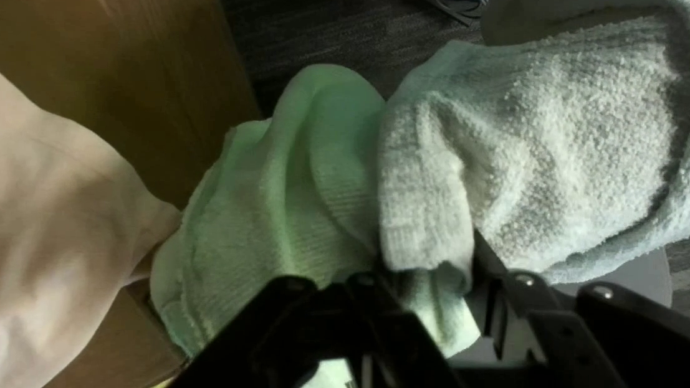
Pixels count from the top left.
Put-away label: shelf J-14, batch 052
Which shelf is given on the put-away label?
J-14
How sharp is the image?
Somewhat soft and blurry
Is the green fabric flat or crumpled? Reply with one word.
Crumpled
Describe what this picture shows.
A black gripper is at a pale green cloth and a whitish textured cloth, with a peach-coloured fabric on the left and a brown surface and dark floor behind.
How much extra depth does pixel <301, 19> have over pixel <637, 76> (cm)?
97.7 cm
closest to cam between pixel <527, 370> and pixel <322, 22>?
Pixel <527, 370>
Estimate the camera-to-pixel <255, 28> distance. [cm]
113.3 cm
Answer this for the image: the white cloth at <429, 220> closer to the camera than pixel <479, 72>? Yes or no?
Yes
